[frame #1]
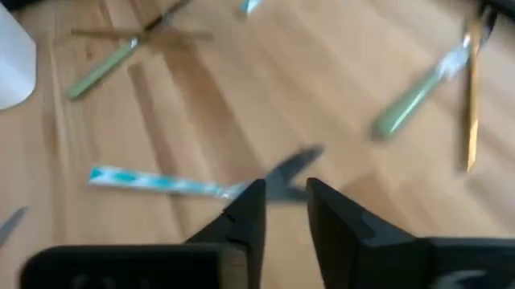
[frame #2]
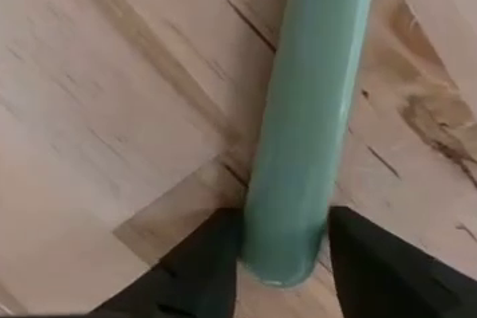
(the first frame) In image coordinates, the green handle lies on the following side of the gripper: left.
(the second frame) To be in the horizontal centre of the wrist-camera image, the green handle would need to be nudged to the left.
